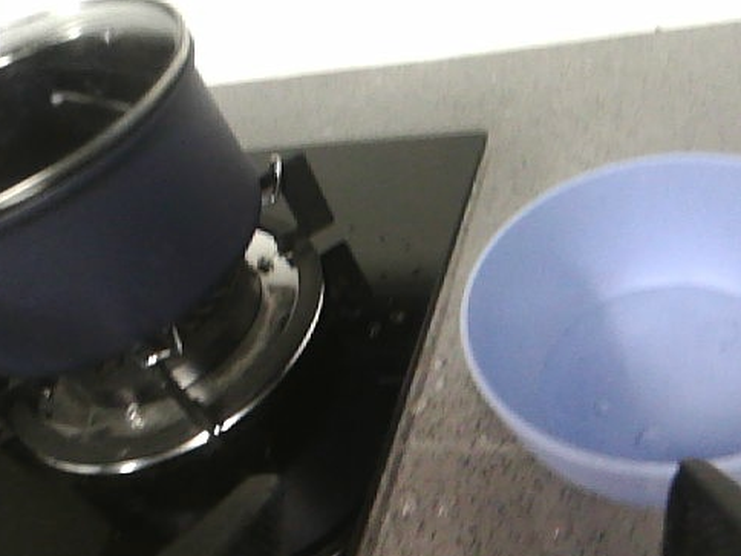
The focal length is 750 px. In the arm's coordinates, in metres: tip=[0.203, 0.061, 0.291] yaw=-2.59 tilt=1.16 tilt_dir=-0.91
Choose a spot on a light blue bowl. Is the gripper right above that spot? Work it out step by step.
Light blue bowl: at (680, 319)
Where the gripper would land: below the image
Gap right in the image: about 0.055 m
Gap up in the image: about 0.170 m
Image right, in the arm's axes = (cos(yaw), sin(yaw)) = (cos(-2.59), sin(-2.59)) = (-0.852, -0.524)
Image up, in the arm's axes = (-sin(yaw), cos(yaw)) = (0.524, -0.852)
Move = gap right * image right + gap up * image up = 0.055 * (-0.852, -0.524) + 0.170 * (0.524, -0.852) = (0.042, -0.174) m
Target = tip + move = (0.203, 0.061) + (0.042, -0.174) = (0.245, -0.113) m
Length of the move = sqrt(0.042^2 + (-0.174)^2) = 0.179 m
Lined up (within 0.02 m)? 0.179 >= 0.02, so no
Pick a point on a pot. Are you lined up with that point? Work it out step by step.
Pot: at (107, 213)
Where the gripper would land: below the image
Gap right in the image: about -0.148 m
Gap up in the image: about 0.170 m
Image right, in the arm's axes = (cos(yaw), sin(yaw)) = (cos(-2.59), sin(-2.59)) = (-0.852, -0.524)
Image up, in the arm's axes = (-sin(yaw), cos(yaw)) = (0.524, -0.852)
Move = gap right * image right + gap up * image up = -0.148 * (-0.852, -0.524) + 0.170 * (0.524, -0.852) = (0.215, -0.067) m
Target = tip + move = (0.203, 0.061) + (0.215, -0.067) = (0.418, -0.006) m
Length of the move = sqrt(0.215^2 + (-0.067)^2) = 0.225 m
Lined up (within 0.02 m)? 0.225 >= 0.02, so no
